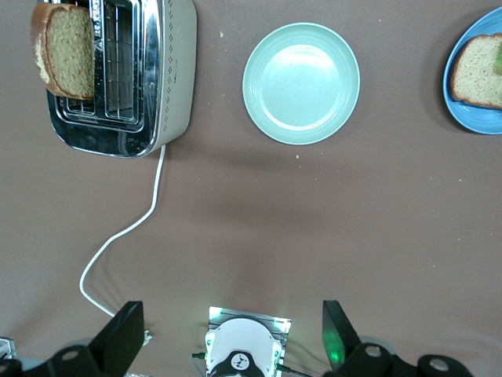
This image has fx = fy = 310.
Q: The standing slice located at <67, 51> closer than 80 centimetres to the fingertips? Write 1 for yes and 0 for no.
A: 1
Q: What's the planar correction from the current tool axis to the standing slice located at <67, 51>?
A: left by 21.1 centimetres / up by 21.1 centimetres
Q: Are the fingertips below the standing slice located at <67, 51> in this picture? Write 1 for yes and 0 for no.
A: 1
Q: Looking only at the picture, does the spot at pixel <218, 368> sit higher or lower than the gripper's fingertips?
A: lower
